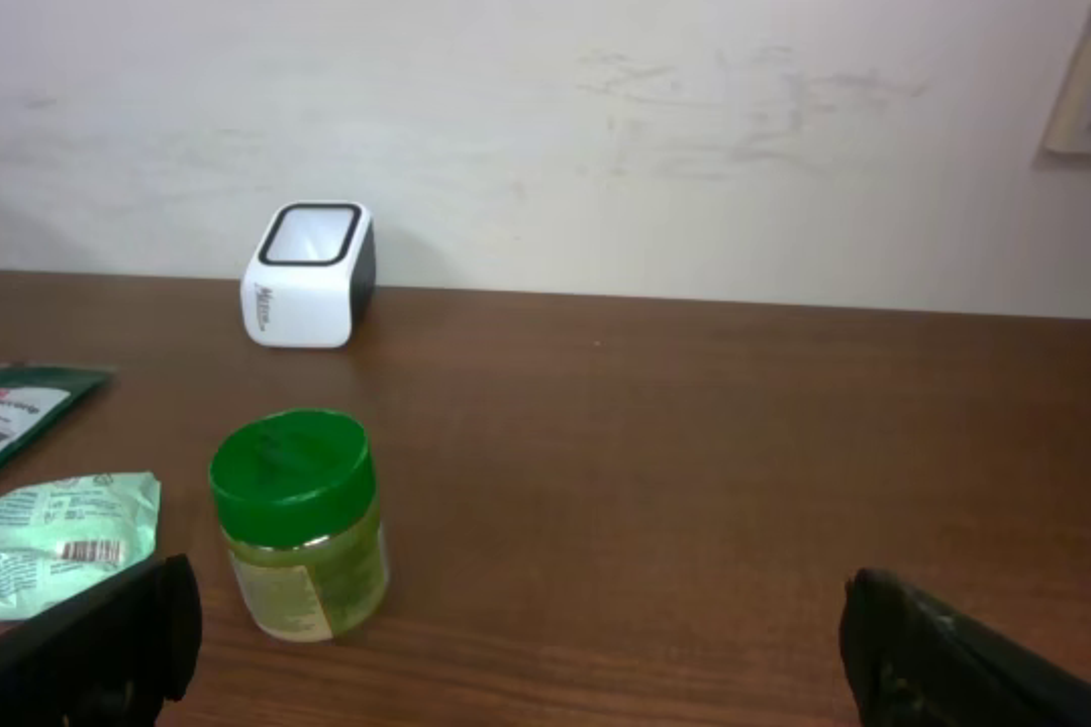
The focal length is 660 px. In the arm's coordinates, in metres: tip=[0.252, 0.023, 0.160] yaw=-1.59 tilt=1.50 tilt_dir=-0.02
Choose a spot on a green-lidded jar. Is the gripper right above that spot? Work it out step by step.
Green-lidded jar: pixel (291, 473)
Spot straight below the gripper: below the image
Gap right in the image ≈ -0.087 m
Gap up in the image ≈ 0.139 m
Image right, in the arm's axes = (cos(yaw), sin(yaw)) = (cos(-1.59), sin(-1.59)) = (-0.019, -1.000)
Image up, in the arm's axes = (-sin(yaw), cos(yaw)) = (1.000, -0.019)
Move = gap right × image right + gap up × image up = -0.087 × (-0.019, -1.000) + 0.139 × (1.000, -0.019) = (0.141, 0.084) m
New position = tip + move = (0.252, 0.023) + (0.141, 0.084) = (0.393, 0.107) m
Length of the move = √(0.141² + 0.084²) = 0.164 m
Lined up (within 0.02 m)? 0.164 ≥ 0.02, so no
